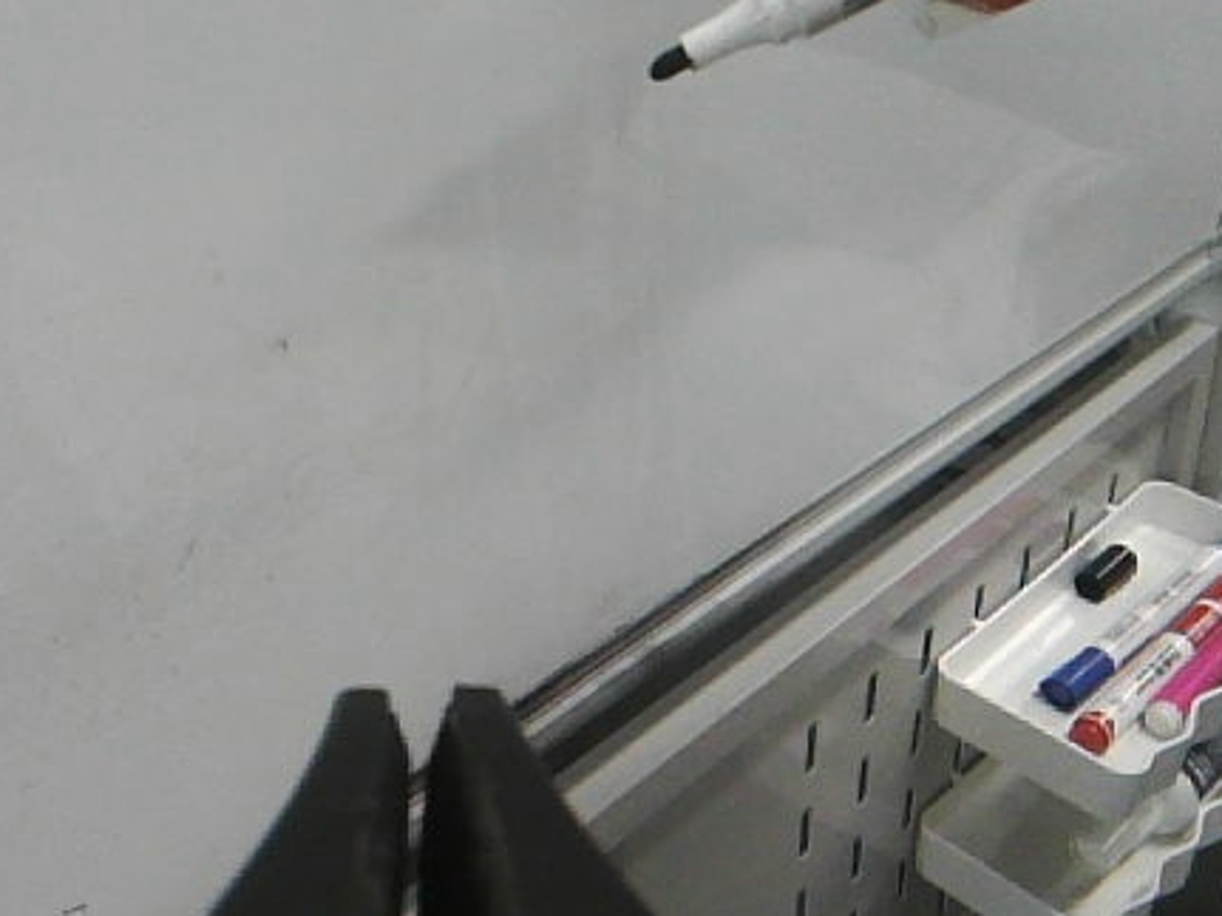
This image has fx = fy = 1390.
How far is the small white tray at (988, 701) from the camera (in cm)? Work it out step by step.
Physical size: about 10.0 cm
Edges: (1054, 562), (1220, 717)
Size in the image = sqrt((1220 - 1054)^2 + (717 - 562)^2) = 227 px
Depth = focal length * physical size / size in the image = 1390 * 10.0 / 227 = 61.2 cm
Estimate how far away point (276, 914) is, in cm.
7.8
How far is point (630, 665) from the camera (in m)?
0.408
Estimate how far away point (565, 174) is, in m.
0.331
